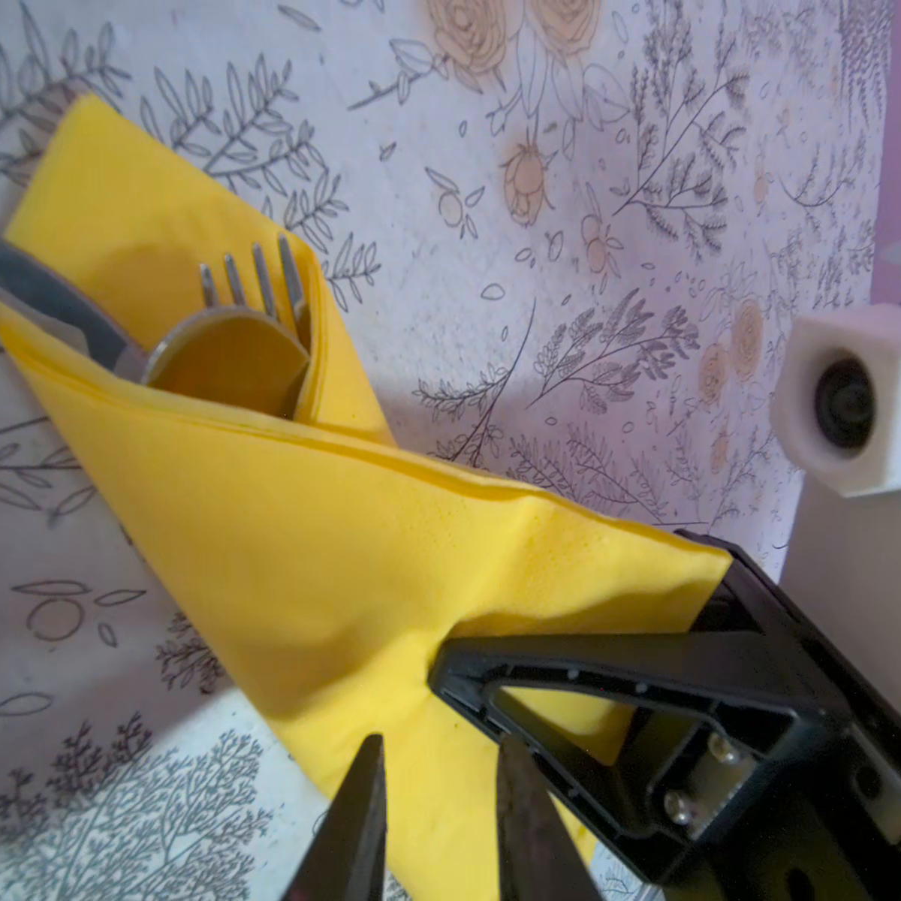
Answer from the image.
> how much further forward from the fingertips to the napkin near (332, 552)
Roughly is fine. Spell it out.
Twenty millimetres
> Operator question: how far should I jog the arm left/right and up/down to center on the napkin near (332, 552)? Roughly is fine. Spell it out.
Left by twenty-one millimetres, up by thirty-one millimetres
